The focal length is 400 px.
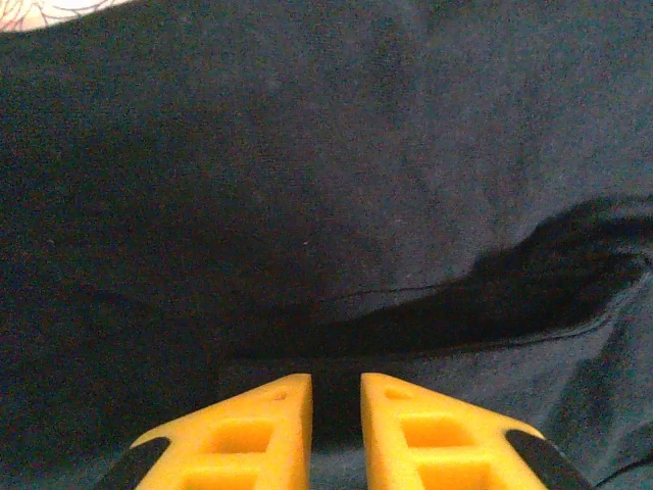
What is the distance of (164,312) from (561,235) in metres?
0.108

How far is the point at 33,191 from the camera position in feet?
0.302

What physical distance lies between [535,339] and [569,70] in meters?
0.073

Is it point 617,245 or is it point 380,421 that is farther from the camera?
point 617,245

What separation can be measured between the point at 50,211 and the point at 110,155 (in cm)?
2.0

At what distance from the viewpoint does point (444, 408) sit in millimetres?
72

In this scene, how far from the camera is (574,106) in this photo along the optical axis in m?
0.107

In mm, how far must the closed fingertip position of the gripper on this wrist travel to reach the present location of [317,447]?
18

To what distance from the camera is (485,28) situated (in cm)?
10.2

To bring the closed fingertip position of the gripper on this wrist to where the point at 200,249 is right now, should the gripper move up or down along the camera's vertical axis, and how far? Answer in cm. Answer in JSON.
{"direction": "up", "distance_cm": 3.3}

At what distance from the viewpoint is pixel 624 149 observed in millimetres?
112

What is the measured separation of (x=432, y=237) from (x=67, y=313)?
0.308ft

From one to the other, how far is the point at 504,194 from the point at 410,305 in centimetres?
3.9

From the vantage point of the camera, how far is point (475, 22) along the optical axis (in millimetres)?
101

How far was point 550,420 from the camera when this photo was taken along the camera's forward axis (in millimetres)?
120

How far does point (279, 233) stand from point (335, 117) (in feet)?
0.106

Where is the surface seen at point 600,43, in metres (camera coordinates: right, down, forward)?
(0.073, -0.055, 0.107)

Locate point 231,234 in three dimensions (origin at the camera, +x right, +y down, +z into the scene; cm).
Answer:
(-2.4, -0.3, 9.8)

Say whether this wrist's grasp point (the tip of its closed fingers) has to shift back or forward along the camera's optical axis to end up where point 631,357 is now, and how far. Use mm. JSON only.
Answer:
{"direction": "forward", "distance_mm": 24}

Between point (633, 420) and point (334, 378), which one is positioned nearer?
point (334, 378)

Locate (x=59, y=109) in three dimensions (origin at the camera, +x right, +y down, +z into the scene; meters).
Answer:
(-0.062, -0.031, 0.090)

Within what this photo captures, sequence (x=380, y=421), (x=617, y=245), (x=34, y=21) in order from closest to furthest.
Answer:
(x=380, y=421)
(x=34, y=21)
(x=617, y=245)

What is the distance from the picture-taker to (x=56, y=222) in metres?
0.093

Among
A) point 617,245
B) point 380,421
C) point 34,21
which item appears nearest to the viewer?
point 380,421

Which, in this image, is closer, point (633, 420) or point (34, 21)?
point (34, 21)

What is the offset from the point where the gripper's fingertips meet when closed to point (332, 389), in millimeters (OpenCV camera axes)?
(-1, 1, 3)

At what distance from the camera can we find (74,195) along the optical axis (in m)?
0.093
